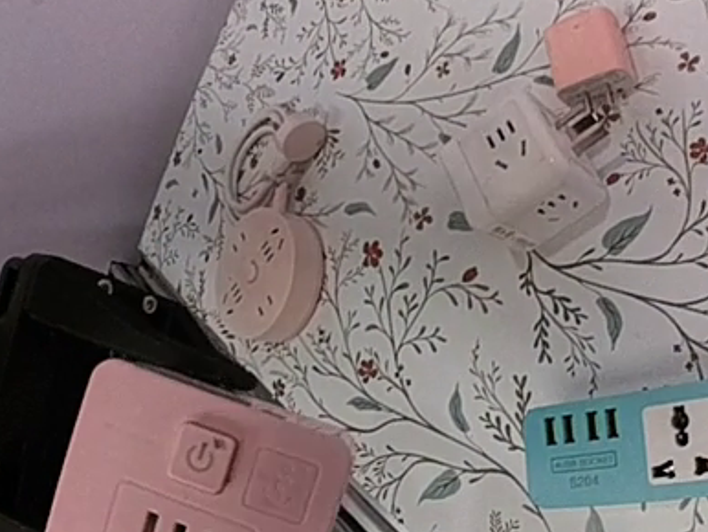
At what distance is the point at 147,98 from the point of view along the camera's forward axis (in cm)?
67.0

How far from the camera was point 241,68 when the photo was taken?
0.596m

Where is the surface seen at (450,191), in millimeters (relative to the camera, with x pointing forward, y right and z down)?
(382, 59, -46)

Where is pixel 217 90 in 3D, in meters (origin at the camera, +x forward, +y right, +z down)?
(0.624, -0.141, -0.183)

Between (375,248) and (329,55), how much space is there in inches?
7.20

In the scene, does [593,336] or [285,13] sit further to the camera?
[285,13]

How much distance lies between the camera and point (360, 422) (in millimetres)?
398

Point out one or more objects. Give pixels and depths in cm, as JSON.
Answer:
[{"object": "small pink adapter", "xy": [591, 59], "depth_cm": 29.5}, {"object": "white cube socket", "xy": [521, 166], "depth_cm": 27.9}]

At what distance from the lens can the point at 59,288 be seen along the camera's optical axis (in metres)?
0.183

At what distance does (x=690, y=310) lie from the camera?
26.4cm

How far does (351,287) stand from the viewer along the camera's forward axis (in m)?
0.429

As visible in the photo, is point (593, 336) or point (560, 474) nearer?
point (560, 474)

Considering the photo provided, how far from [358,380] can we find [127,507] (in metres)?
0.297

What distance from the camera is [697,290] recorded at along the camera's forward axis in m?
0.263

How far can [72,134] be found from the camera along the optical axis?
635 millimetres

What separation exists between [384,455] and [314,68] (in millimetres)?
317

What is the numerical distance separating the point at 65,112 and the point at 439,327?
488mm

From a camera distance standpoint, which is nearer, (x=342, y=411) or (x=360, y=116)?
(x=342, y=411)
